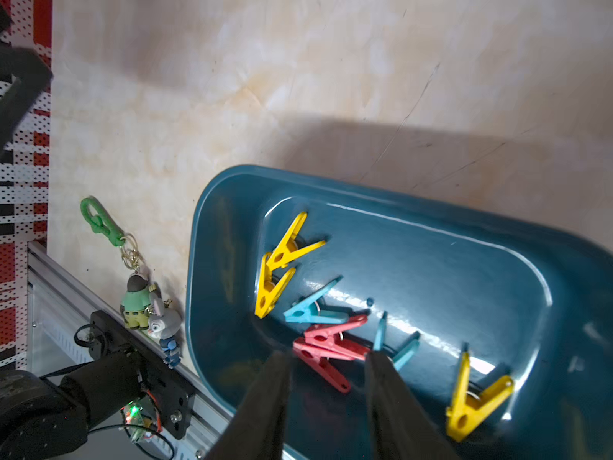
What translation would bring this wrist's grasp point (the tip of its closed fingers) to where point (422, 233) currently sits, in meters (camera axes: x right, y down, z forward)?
(0.076, -0.047, 0.082)

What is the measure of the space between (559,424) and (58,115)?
612 millimetres

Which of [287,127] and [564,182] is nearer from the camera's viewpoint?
[564,182]

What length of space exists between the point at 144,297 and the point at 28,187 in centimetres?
30.5

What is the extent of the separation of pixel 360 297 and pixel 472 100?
14.9 cm

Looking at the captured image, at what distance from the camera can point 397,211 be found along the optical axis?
182 millimetres

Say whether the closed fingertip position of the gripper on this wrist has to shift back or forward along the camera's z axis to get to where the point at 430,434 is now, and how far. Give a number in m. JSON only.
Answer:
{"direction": "back", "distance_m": 0.037}

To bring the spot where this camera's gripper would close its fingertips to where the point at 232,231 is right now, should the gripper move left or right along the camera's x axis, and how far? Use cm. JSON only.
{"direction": "left", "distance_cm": 6.7}

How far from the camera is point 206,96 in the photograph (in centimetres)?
25.8

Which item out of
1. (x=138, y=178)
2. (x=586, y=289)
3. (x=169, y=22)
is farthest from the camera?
(x=138, y=178)

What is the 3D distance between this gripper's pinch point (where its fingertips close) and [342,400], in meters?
0.14

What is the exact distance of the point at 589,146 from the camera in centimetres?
13.4

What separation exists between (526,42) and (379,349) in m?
0.21

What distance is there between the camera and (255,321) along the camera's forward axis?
250 millimetres

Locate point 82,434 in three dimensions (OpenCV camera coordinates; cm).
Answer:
(-21.9, 18.7, 26.9)

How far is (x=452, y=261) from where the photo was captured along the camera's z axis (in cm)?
17.0

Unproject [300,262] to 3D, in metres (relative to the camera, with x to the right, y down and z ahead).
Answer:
(-0.005, 0.026, 0.226)

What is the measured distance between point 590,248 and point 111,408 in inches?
16.74

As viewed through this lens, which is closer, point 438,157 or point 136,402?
point 438,157

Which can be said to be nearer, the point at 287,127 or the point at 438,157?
the point at 438,157

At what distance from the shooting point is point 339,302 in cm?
21.3

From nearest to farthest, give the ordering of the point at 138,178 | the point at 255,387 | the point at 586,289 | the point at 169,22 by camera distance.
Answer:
1. the point at 255,387
2. the point at 586,289
3. the point at 169,22
4. the point at 138,178

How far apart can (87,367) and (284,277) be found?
10.59 inches

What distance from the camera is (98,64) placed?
0.34 metres

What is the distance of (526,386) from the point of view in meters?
0.16

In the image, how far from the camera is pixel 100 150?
350 millimetres

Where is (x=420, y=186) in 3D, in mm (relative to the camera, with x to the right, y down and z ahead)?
(81, -29, 176)
